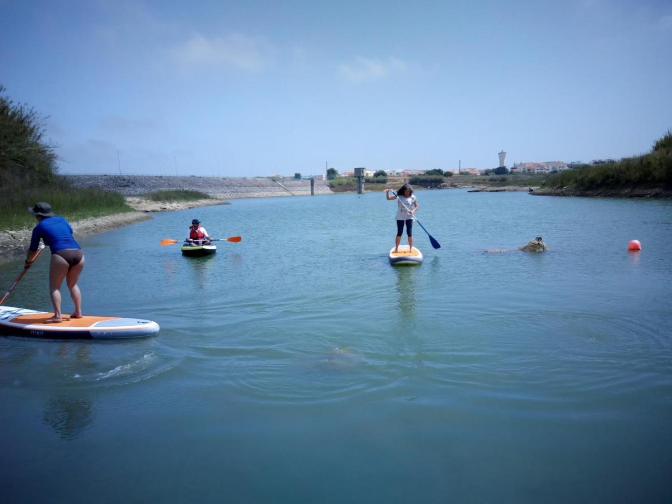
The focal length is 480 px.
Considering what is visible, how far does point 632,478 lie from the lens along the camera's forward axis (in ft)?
10.8

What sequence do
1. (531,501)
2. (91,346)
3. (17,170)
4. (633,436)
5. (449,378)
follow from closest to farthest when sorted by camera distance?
(531,501)
(633,436)
(449,378)
(91,346)
(17,170)

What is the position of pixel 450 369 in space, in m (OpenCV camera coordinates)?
(1.21, 1.24, 5.11)

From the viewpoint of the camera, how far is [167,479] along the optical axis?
137 inches

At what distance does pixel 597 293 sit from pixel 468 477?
5.87 meters

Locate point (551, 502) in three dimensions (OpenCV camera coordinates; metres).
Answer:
(1.39, 1.61, 3.12)

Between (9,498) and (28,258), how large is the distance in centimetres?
420

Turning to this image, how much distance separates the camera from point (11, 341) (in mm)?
6562

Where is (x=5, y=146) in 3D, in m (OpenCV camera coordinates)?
(-14.10, -4.50, 20.61)

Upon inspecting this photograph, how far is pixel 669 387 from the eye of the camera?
450cm

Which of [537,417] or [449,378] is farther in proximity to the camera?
[449,378]

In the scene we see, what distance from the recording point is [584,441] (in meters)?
3.71

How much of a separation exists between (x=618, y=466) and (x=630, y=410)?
90cm

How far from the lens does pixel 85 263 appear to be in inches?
557

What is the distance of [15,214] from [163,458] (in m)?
19.1

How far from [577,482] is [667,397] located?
1687mm

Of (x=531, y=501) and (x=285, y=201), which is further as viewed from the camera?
(x=285, y=201)

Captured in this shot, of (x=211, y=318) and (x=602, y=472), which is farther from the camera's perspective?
(x=211, y=318)

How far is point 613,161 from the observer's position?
134 feet

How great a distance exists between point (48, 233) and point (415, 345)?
16.8 ft

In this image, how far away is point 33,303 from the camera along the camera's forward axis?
8.84 meters

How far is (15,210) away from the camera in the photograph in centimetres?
1936

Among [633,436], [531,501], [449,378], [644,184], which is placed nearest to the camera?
[531,501]
